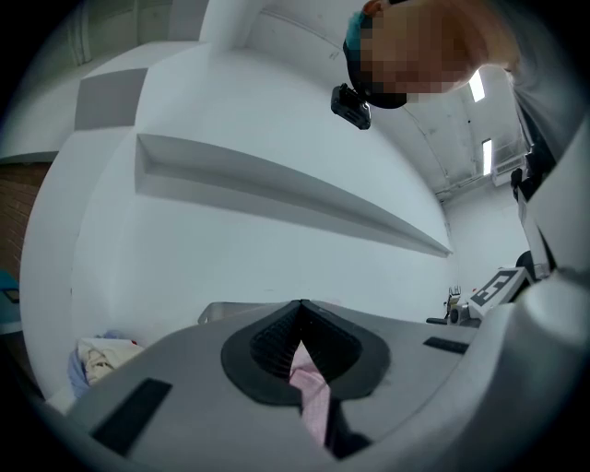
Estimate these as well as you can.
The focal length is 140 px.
Estimate the real-world distance between point 421,267 and the white wall @ 230,248. Measure in centimeters. Digits only.
191.5
What's the depth of point 417,225 in this frame? Measure in centimeters. Digits only.
100.6
Tell me how far into the scene the white wall @ 230,248 sits, measured from the camera. Measure in centimeters. Digits only.
46.6
